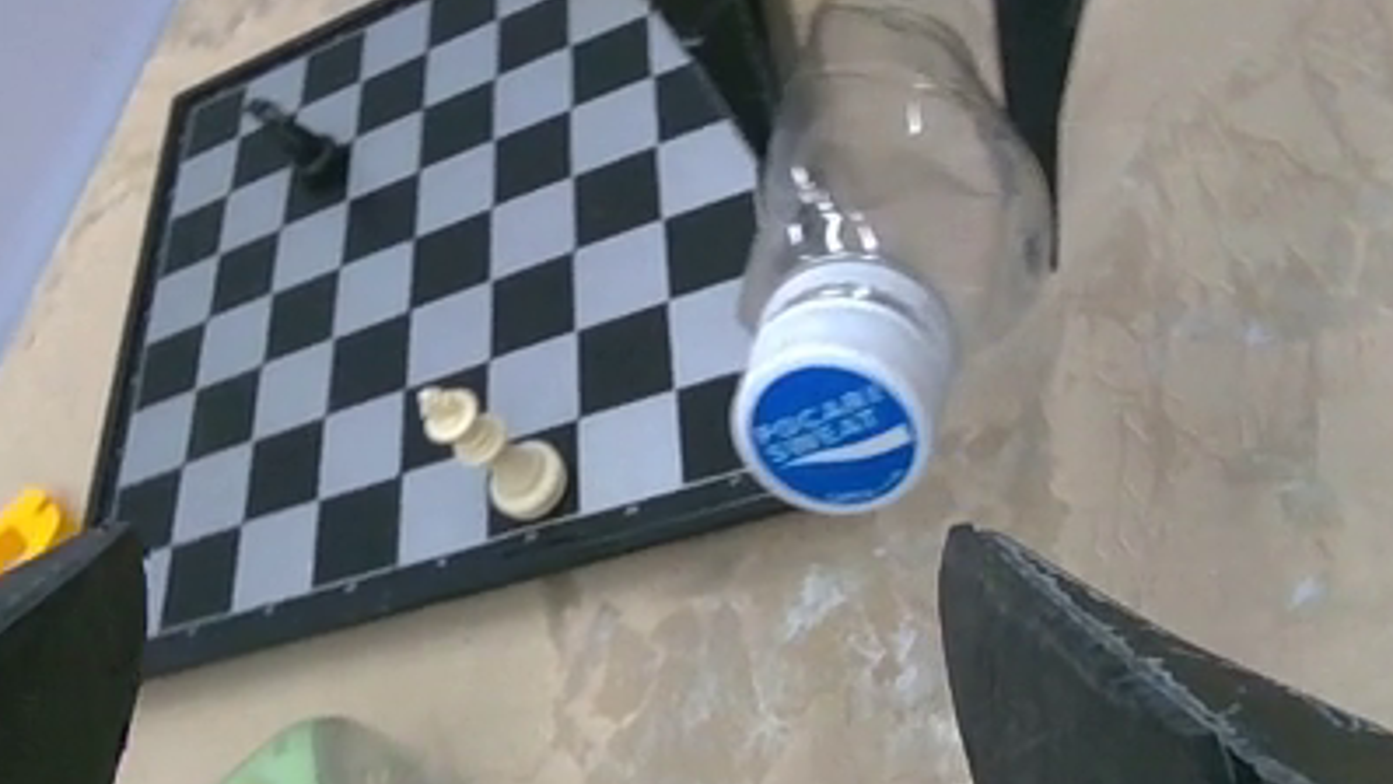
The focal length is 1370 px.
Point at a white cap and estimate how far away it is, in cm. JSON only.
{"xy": [852, 355], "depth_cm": 19.3}
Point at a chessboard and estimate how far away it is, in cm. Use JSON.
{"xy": [526, 239], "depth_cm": 50.9}
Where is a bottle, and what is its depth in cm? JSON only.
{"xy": [897, 264], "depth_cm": 21.3}
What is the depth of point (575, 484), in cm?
44.0
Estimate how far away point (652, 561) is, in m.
0.44
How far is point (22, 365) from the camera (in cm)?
67.2
